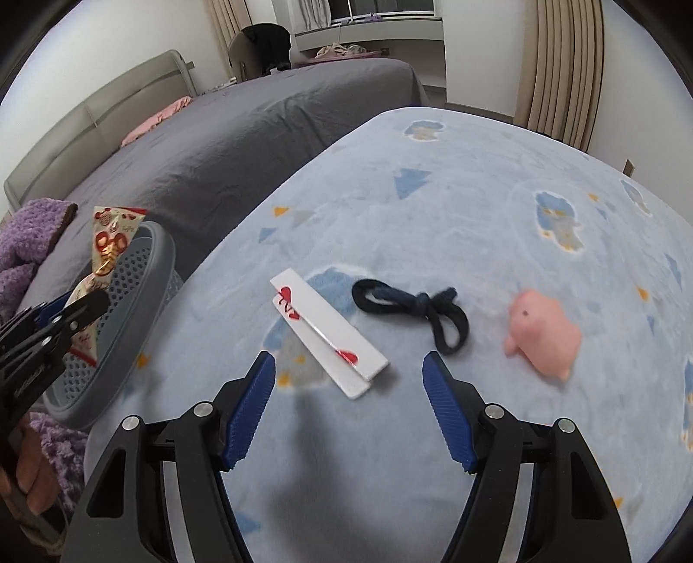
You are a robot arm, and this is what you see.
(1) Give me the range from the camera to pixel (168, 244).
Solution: 22.1 centimetres
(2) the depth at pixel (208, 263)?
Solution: 20.4 centimetres
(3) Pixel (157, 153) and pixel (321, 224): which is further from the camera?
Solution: pixel (157, 153)
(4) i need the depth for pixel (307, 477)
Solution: 10.7 centimetres
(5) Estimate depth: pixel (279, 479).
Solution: 10.8 centimetres
